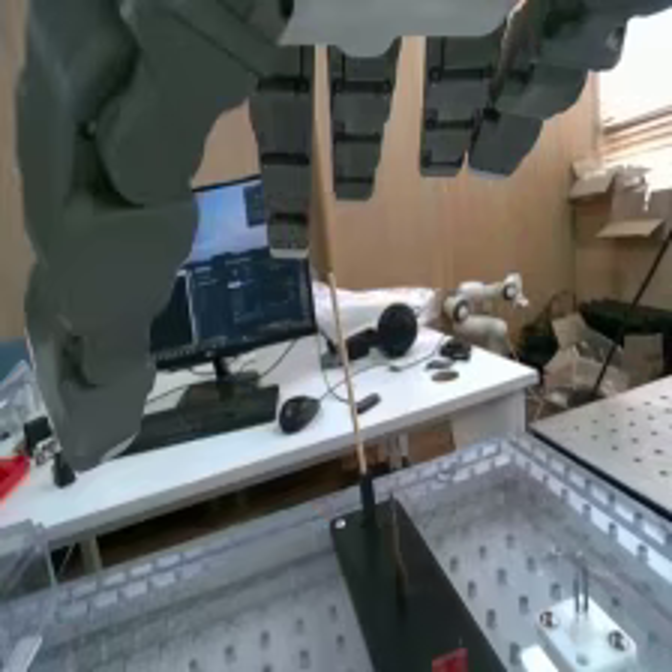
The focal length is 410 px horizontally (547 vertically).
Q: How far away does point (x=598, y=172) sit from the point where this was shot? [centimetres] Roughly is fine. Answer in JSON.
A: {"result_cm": 285}
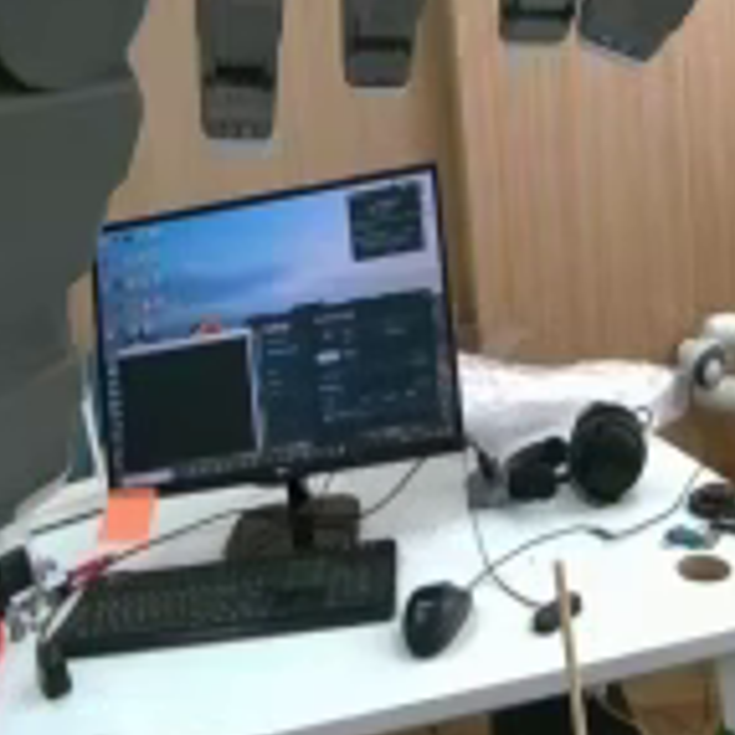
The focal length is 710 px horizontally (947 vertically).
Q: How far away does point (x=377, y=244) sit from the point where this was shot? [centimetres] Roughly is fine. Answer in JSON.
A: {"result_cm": 103}
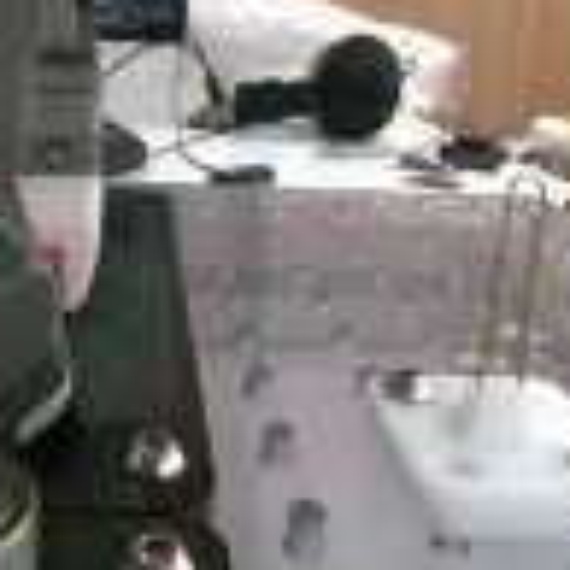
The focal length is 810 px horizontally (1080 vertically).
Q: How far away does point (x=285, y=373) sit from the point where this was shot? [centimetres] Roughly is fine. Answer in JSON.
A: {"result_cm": 18}
